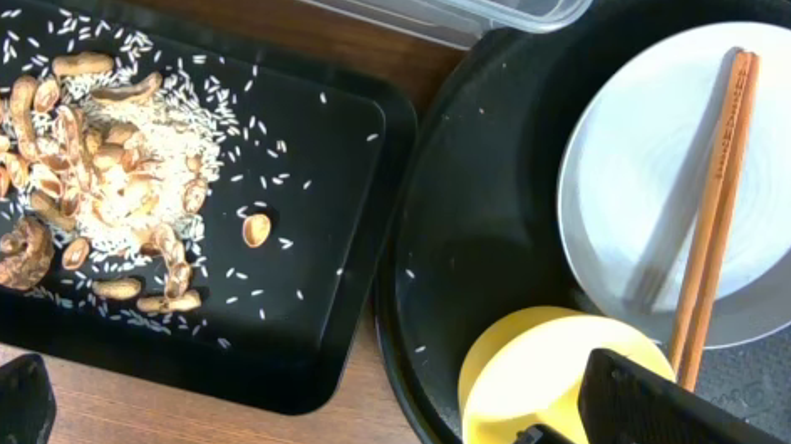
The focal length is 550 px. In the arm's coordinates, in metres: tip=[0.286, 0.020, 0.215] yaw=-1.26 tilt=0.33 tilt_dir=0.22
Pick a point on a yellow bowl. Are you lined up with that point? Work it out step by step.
Yellow bowl: pixel (527, 387)
Spot straight below the gripper: (308, 199)
Gap right in the image ≈ 0.133 m
Gap up in the image ≈ -0.113 m
Image right, in the arm's axes = (cos(yaw), sin(yaw)) = (cos(-1.26), sin(-1.26)) = (0.306, -0.952)
Image up, in the arm's axes = (-sin(yaw), cos(yaw)) = (0.952, 0.306)
Move = gap right × image right + gap up × image up = 0.133 × (0.306, -0.952) + (-0.113) × (0.952, 0.306) = (-0.067, -0.161) m
Target = tip + move = (0.286, 0.020) + (-0.067, -0.161) = (0.219, -0.141) m
Distance to move = √((-0.067)² + (-0.161)²) = 0.174 m
Lined up (within 0.02 m)? 0.174 ≥ 0.02, so no
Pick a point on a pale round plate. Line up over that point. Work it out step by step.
Pale round plate: pixel (634, 161)
Spot straight below the gripper: (308, 199)
Gap right in the image ≈ 0.192 m
Gap up in the image ≈ 0.023 m
Image right, in the arm's axes = (cos(yaw), sin(yaw)) = (cos(-1.26), sin(-1.26)) = (0.306, -0.952)
Image up, in the arm's axes = (-sin(yaw), cos(yaw)) = (0.952, 0.306)
Move = gap right × image right + gap up × image up = 0.192 × (0.306, -0.952) + 0.023 × (0.952, 0.306) = (0.081, -0.176) m
Target = tip + move = (0.286, 0.020) + (0.081, -0.176) = (0.367, -0.156) m
Distance to move = √(0.081² + (-0.176)²) = 0.194 m
Lined up before moving (within 0.02 m)? 0.194 ≥ 0.02, so no
